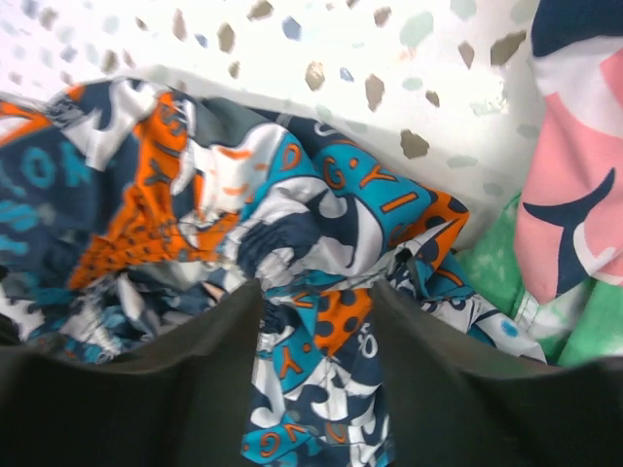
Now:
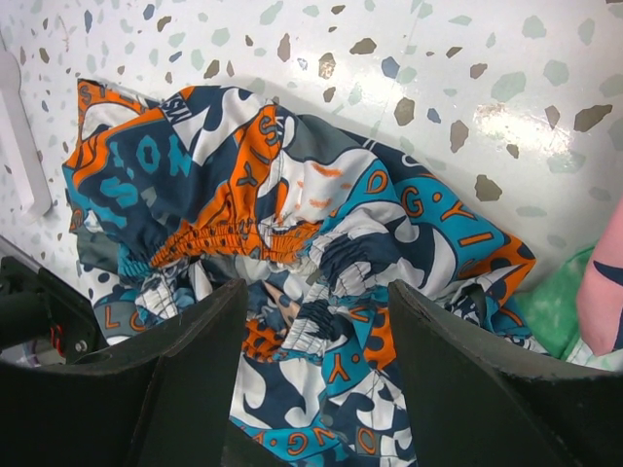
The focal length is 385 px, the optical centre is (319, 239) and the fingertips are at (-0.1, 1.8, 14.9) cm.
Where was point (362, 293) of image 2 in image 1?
[290, 281]
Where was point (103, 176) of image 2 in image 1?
out of view
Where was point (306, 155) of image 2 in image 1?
[210, 140]
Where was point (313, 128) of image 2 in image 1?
[217, 110]
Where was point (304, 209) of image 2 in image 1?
[221, 200]
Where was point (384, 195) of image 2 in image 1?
[300, 169]
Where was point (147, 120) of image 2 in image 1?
[32, 130]
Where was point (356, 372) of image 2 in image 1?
[309, 362]
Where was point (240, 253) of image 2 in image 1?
[168, 258]
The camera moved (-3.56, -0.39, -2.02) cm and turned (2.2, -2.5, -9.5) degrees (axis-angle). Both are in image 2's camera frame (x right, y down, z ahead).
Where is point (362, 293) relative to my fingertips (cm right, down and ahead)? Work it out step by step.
Match in image 1: (290, 281)
Lens distortion: small
Corrected for the turn = (290, 281) rotated by (-2.2, 2.5, 9.5) degrees = (299, 292)
Shift in x = 299 - 362 = -63 px
Pixels from centre = 299 - 319 = -20 px
Depth = (focal length · move right - pixels from centre · move ahead) / shift = (385 · (-3.56) - (-20) · (-2.02)) / (-63) = (-1370.6 - 40.4) / (-63) = -1411 / (-63) = 22.4 cm
Right of the camera = (x - centre x) · depth / focal length = (362 - 319) · 22.4 / 385 = 2.5 cm
Down from the camera = (y - centre y) · depth / focal length = (293 - 239) · 22.4 / 385 = 3.1 cm
From the fingertips = (right, down, depth) - fingertips = (2.5, 3.1, 22.4) - (-0.1, 1.8, 14.9) = (2.6, 1.3, 7.5) cm
Is that point where the fingertips would close? no
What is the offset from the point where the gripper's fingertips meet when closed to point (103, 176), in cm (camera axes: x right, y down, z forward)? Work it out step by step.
Match in image 1: out of view, so can't triangulate
Estimated depth ≈ 27.4 cm
Right of the camera ≈ -15.6 cm
Down from the camera ≈ -4.5 cm
From the fingertips = (right, down, depth) - fingertips = (-15.6, -4.5, 27.4) - (-0.1, 1.8, 14.9) = (-15.5, -6.3, 12.5) cm
Is that point where the fingertips would close? no
